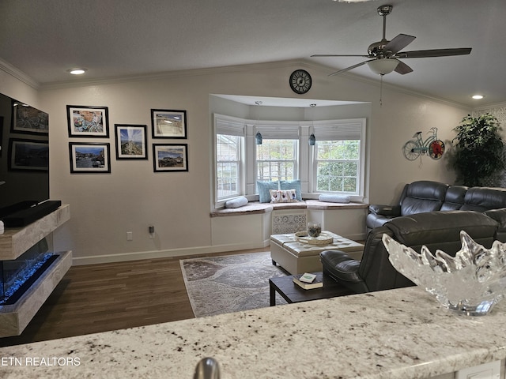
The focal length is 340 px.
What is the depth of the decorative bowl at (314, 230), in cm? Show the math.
Edge pixels: (314, 223), (314, 237)
True span: about 17.8 cm
Span in pixels = 237 - 223 = 14 px
Distance from the camera = focal length * true span / span in pixels = 340 * 17.8 / 14 = 432.3 cm
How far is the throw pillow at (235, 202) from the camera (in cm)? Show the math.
Edge pixels: (224, 206), (248, 199)
True span: about 40.1 cm
Span in pixels = sqrt((248 - 224)^2 + (206 - 199)^2) = 25 px
Distance from the camera = focal length * true span / span in pixels = 340 * 40.1 / 25 = 545.4 cm
